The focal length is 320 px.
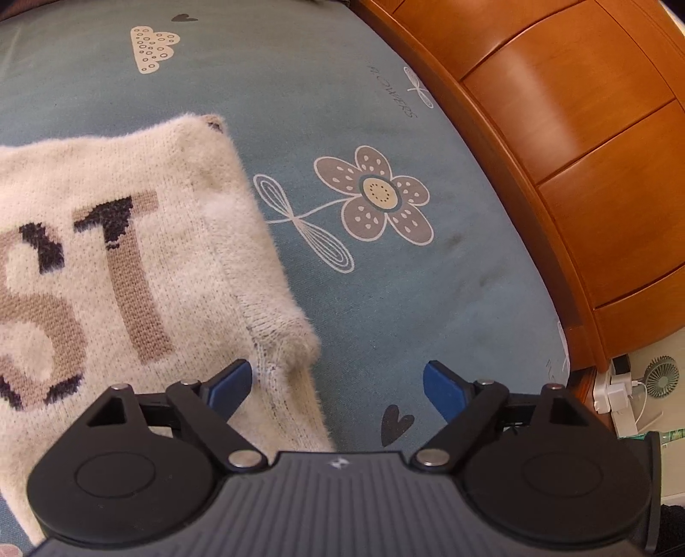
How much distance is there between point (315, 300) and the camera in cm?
27.4

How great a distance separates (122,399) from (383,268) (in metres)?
0.286

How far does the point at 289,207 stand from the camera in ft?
0.960

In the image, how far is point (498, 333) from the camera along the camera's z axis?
1.329 feet

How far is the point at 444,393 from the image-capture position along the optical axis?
118 millimetres

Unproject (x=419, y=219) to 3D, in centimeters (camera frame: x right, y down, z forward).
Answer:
(10.3, -9.0, 39.3)

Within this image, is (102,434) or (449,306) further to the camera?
(449,306)

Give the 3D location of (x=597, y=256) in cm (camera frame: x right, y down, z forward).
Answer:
(45.9, -5.9, 42.8)

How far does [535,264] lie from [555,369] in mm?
202

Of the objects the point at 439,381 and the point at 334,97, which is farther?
the point at 334,97

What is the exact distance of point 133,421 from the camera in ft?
0.215

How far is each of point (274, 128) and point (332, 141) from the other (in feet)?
0.246

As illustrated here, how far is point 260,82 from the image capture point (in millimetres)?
339

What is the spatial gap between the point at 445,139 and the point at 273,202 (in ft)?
1.237

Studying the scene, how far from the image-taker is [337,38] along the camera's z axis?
0.474 m

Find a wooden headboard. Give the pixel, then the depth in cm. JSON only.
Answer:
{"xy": [578, 150], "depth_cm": 39.3}

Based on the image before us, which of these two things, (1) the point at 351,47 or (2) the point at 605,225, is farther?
(1) the point at 351,47

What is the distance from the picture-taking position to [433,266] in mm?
376
